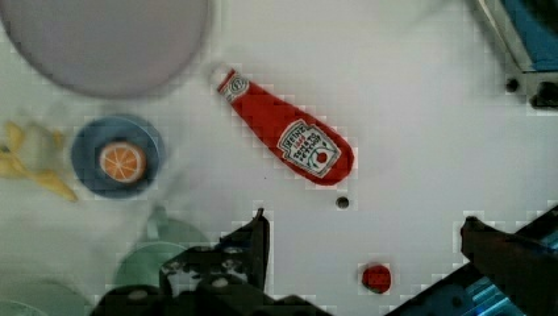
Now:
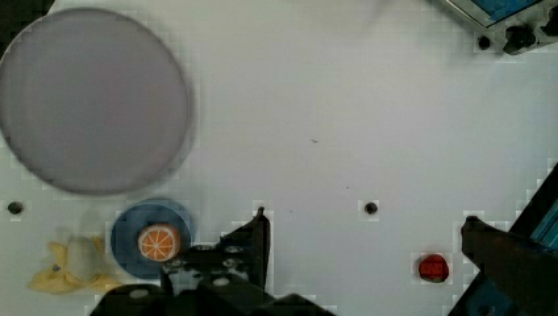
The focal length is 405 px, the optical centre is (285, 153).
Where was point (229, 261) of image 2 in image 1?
on the gripper
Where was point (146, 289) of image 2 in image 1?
on the gripper
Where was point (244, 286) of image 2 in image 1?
on the gripper
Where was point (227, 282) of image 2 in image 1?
on the gripper
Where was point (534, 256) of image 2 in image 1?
on the gripper
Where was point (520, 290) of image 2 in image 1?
on the gripper
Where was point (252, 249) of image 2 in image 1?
on the gripper
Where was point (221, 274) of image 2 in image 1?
on the gripper
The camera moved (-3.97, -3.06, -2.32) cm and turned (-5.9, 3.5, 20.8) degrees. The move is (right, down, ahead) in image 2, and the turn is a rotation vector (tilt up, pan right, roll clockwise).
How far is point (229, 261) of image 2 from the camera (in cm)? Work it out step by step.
Same point in image 1: it moves with the camera, so can't triangulate
Depth ≈ 11.7 cm
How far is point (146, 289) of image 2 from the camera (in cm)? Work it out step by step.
Same point in image 1: it moves with the camera, so can't triangulate
Depth ≈ 9.6 cm
